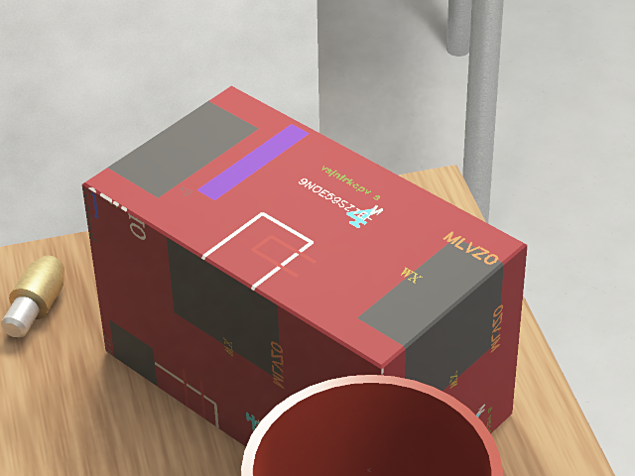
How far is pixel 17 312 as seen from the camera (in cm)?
60.3

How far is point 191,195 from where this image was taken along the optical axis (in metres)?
0.545

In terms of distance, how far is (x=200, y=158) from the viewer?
0.559 m

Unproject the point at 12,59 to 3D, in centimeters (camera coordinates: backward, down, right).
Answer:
(-92.1, -9.8, -16.7)

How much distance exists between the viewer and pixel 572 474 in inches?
21.99

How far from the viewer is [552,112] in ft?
6.199

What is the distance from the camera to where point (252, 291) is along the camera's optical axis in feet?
1.684

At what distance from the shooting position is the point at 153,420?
0.580 metres

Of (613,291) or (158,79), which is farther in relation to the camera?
(613,291)

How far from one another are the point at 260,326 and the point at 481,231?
76 mm

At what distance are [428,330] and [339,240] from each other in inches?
1.85

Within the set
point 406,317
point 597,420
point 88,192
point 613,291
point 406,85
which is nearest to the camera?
point 406,317

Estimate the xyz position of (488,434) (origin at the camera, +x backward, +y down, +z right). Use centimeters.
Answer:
(-45.6, 5.3, 4.6)

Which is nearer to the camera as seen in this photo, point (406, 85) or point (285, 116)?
point (285, 116)

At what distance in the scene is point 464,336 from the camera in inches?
20.50

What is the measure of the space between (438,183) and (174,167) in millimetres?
150

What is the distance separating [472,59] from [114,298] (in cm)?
97.9
